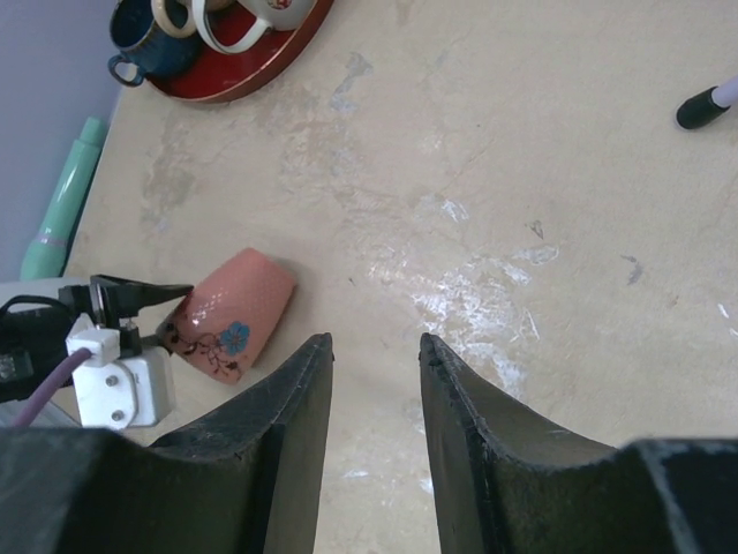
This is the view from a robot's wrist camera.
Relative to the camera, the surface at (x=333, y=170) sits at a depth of 461 mm.
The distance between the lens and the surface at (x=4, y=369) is 303 mm.
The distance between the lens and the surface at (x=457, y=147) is 404 mm.
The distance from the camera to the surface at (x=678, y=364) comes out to 307 mm.
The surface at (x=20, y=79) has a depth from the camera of 597 mm.
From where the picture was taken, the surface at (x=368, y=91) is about 454 mm away.
